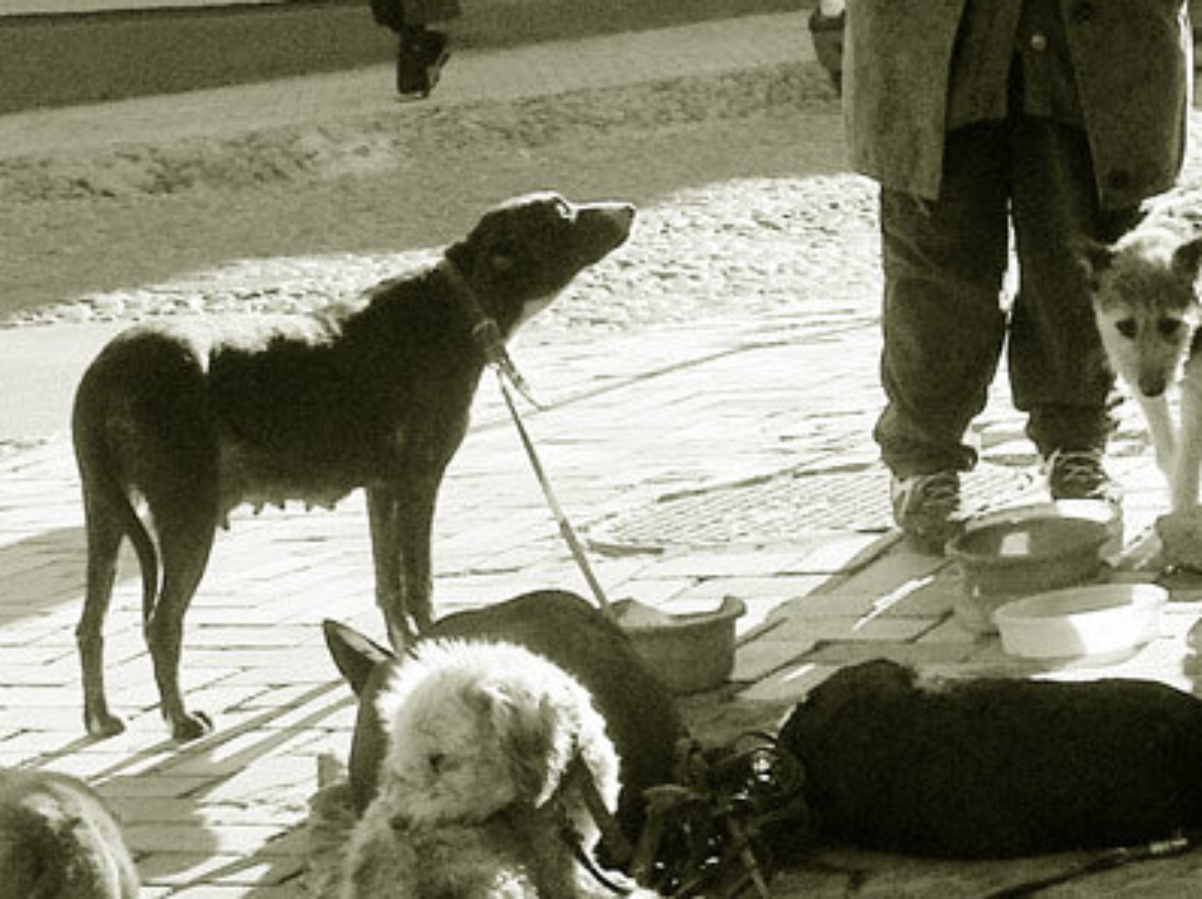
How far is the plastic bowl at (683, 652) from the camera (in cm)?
663.3
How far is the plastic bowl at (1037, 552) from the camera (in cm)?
746.1
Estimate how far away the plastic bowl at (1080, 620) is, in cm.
684.0
